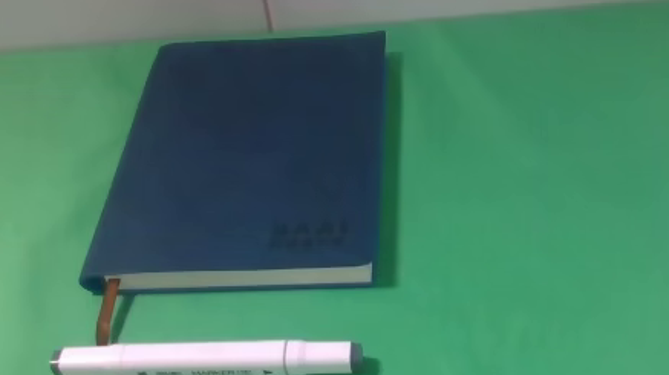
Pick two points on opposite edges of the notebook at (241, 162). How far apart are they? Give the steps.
Real size ≈ 15.8 cm
Opposite edges: (118, 166), (381, 158)
Size in the image = √((381 - 118)² + (166 - 158)²) = 263 px
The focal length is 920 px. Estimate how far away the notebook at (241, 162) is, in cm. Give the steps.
Distance from the camera = focal length · real size / size in the image = 920 · 15.8 / 263 = 55.3 cm
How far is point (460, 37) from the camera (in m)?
0.650
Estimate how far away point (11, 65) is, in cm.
66.5
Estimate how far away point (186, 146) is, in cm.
56.2
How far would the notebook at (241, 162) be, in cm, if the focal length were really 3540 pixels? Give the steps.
Distance from the camera = focal length · real size / size in the image = 3540 · 15.8 / 263 = 212.7 cm
